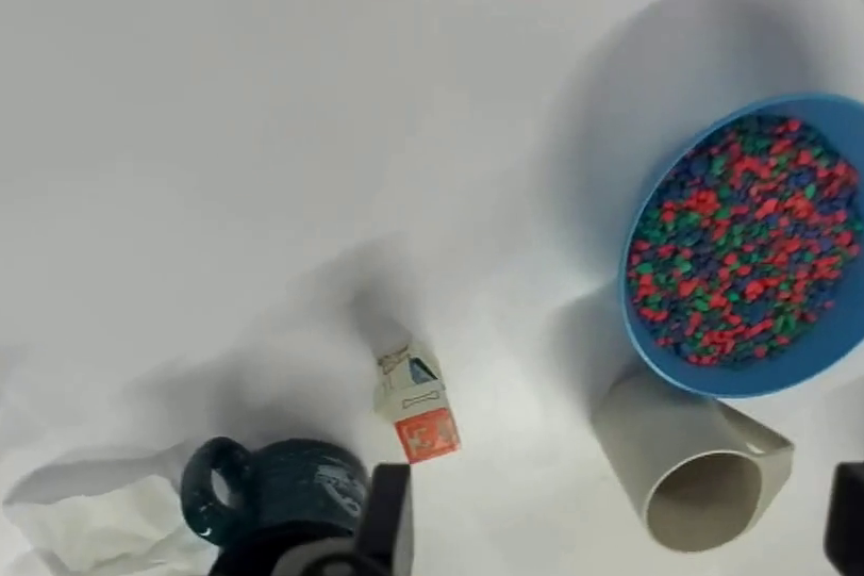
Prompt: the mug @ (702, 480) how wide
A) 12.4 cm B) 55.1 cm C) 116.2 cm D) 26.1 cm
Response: A

